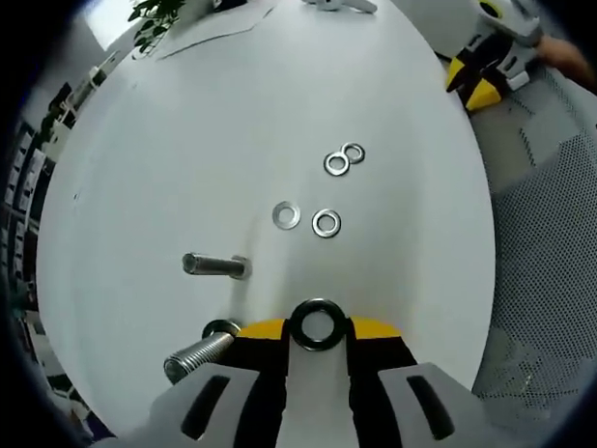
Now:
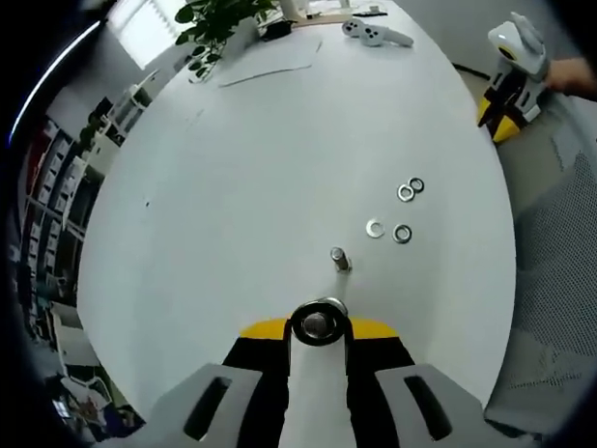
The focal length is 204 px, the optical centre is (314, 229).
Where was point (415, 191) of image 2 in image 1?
[351, 162]
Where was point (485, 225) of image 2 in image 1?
[455, 214]
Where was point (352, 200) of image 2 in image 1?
[260, 175]
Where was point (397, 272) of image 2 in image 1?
[319, 280]
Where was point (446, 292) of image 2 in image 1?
[395, 308]
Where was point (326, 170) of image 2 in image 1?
[235, 138]
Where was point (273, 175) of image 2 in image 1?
[177, 149]
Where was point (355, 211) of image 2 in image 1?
[262, 191]
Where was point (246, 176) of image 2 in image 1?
[153, 153]
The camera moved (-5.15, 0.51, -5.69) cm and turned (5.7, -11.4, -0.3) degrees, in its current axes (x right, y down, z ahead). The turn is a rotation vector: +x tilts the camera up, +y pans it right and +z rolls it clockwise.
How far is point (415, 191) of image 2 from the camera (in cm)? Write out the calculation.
In image 1: (351, 162)
Lens distortion: too large to triangulate
Estimated depth: about 20.3 cm
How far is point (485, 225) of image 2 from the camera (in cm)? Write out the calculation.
In image 1: (455, 214)
Lens distortion: too large to triangulate
Estimated depth: about 17.1 cm
